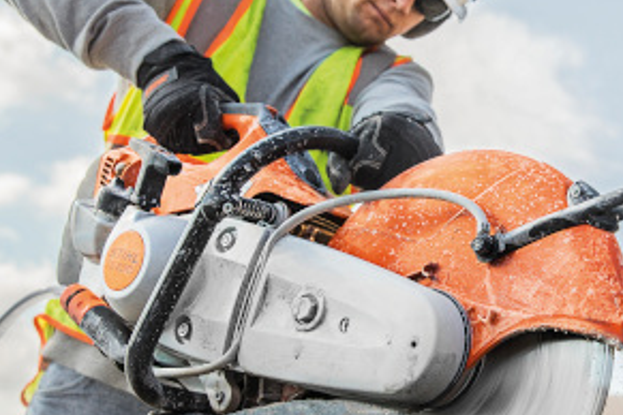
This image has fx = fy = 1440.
Question: Less than 110 cm from the camera: is that where the spot at (414, 360) is? (Y/N)
Answer: N.

Question: Find the depth of the engine cover.
Answer: Roughly 154 cm.

Question: Of the work glove located at (185, 99) and the cut-off saw, which has the smaller depth?
Answer: The cut-off saw.

Question: closest to cam between the spot at (287, 78) and the gray long-sleeve shirt?
Answer: The gray long-sleeve shirt.

